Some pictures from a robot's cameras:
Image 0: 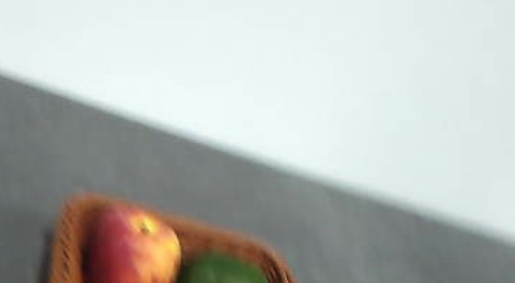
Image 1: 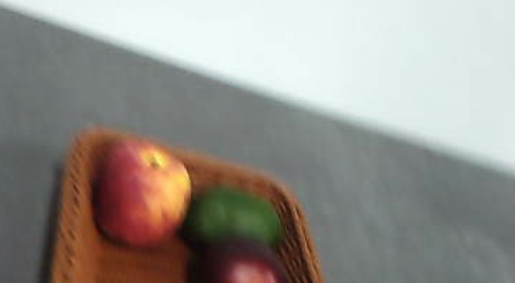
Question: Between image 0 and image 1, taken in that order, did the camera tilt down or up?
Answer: down

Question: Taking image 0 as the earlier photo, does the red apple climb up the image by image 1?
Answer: yes

